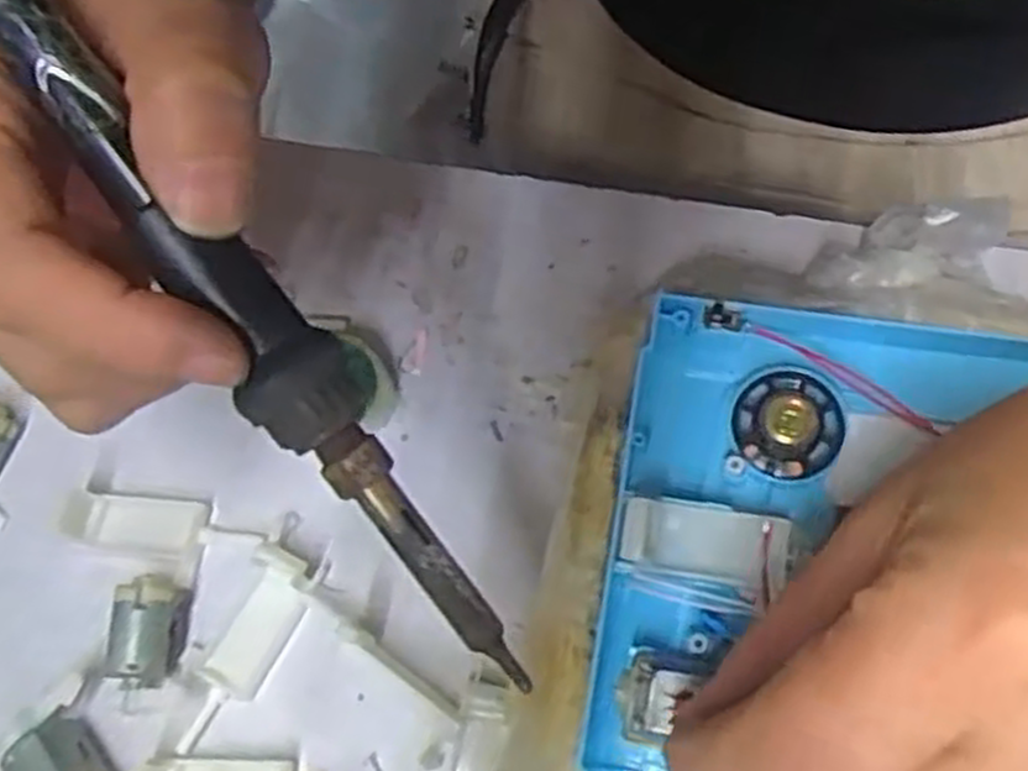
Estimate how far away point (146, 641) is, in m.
0.264
